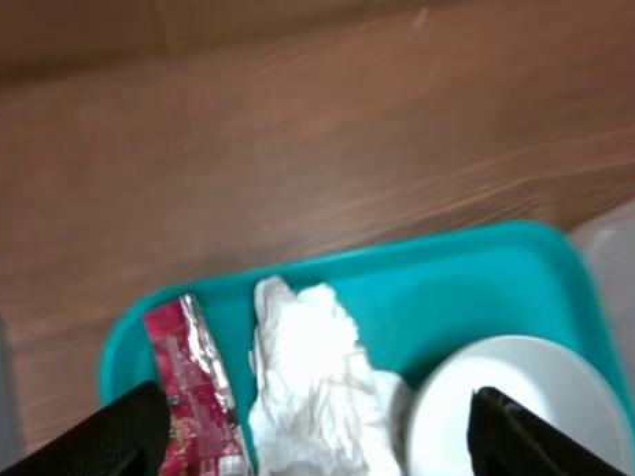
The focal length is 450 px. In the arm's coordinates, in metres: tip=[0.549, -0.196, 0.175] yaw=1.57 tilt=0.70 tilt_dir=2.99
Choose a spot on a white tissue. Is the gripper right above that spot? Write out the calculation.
White tissue: pixel (329, 409)
Where the gripper would land: (283, 376)
Gap right in the image ≈ 0.024 m
Gap up in the image ≈ -0.017 m
Image right, in the arm's axes = (cos(yaw), sin(yaw)) = (cos(1.57), sin(1.57)) = (0.001, 1.000)
Image up, in the arm's axes = (-sin(yaw), cos(yaw)) = (-1.000, 0.001)
Move = gap right * image right + gap up * image up = 0.024 * (0.001, 1.000) + (-0.017) * (-1.000, 0.001) = (0.017, 0.024) m
Target = tip + move = (0.549, -0.196) + (0.017, 0.024) = (0.566, -0.172) m
Length of the move = sqrt(0.017^2 + 0.024^2) = 0.029 m
Lined up (within 0.02 m)? 0.029 >= 0.02, so no
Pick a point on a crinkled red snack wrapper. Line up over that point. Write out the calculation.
Crinkled red snack wrapper: pixel (205, 468)
Where the gripper would land: (283, 376)
Gap right in the image ≈ -0.040 m
Gap up in the image ≈ -0.049 m
Image right, in the arm's axes = (cos(yaw), sin(yaw)) = (cos(1.57), sin(1.57)) = (0.001, 1.000)
Image up, in the arm's axes = (-sin(yaw), cos(yaw)) = (-1.000, 0.001)
Move = gap right * image right + gap up * image up = -0.040 * (0.001, 1.000) + (-0.049) * (-1.000, 0.001) = (0.049, -0.040) m
Target = tip + move = (0.549, -0.196) + (0.049, -0.040) = (0.598, -0.236) m
Length of the move = sqrt(0.049^2 + (-0.040)^2) = 0.063 m
Lined up already (within 0.02 m)? 0.063 >= 0.02, so no
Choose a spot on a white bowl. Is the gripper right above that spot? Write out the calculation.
White bowl: pixel (519, 364)
Where the gripper would land: (283, 376)
Gap right in the image ≈ 0.137 m
Gap up in the image ≈ 0.006 m
Image right, in the arm's axes = (cos(yaw), sin(yaw)) = (cos(1.57), sin(1.57)) = (0.001, 1.000)
Image up, in the arm's axes = (-sin(yaw), cos(yaw)) = (-1.000, 0.001)
Move = gap right * image right + gap up * image up = 0.137 * (0.001, 1.000) + 0.006 * (-1.000, 0.001) = (-0.006, 0.137) m
Target = tip + move = (0.549, -0.196) + (-0.006, 0.137) = (0.543, -0.059) m
Length of the move = sqrt((-0.006)^2 + 0.137^2) = 0.137 m
Lined up (within 0.02 m)? 0.137 >= 0.02, so no
